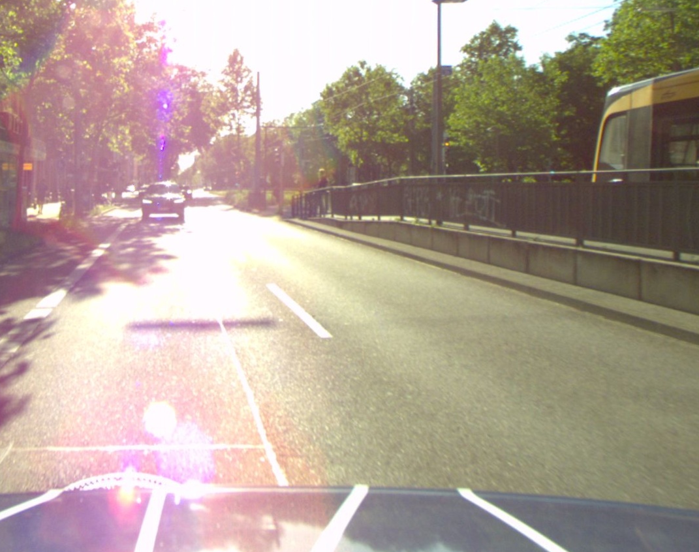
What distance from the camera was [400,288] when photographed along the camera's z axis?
31.4 ft

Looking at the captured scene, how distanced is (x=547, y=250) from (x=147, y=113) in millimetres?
28760

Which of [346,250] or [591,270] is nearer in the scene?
[591,270]

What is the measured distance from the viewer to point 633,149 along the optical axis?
13473mm

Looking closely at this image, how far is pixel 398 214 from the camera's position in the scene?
14.3 meters

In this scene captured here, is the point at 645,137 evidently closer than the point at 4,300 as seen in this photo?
No

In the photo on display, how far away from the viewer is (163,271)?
10529 millimetres

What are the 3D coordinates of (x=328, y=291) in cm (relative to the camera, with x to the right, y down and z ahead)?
(-40, 22, 895)

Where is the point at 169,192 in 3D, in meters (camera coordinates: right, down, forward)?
(-8.27, -3.71, 26.15)

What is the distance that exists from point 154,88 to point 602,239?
26066 mm

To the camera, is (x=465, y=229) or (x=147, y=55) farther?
(x=147, y=55)

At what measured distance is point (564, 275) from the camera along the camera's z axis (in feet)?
28.8

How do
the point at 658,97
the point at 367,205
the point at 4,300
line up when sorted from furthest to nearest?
1. the point at 367,205
2. the point at 658,97
3. the point at 4,300

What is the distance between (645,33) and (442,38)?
31.1 metres

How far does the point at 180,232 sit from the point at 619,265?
520 inches

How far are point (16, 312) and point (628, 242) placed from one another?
7.42 meters

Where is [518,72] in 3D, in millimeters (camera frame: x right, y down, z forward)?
(12007, -15803, 50021)

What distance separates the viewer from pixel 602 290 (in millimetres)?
8195

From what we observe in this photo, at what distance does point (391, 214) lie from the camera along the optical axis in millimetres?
14637

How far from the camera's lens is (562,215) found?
9066 millimetres

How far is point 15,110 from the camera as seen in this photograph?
32307 mm

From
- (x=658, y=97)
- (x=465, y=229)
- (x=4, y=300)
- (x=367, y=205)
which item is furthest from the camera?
(x=367, y=205)

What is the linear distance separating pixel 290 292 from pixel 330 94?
4615 cm
